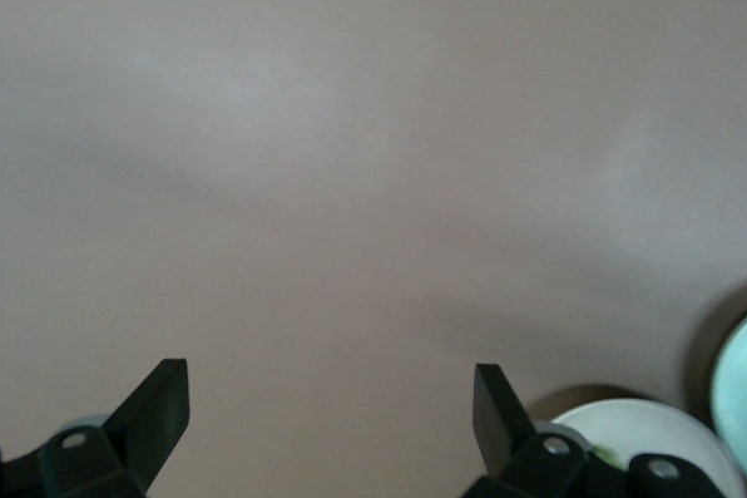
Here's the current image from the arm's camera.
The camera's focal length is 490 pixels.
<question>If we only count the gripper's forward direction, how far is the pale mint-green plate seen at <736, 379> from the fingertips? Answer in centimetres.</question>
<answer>Approximately 25.3 cm</answer>
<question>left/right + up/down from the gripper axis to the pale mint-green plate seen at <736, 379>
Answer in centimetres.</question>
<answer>Right 34.0 cm and down 11.5 cm</answer>
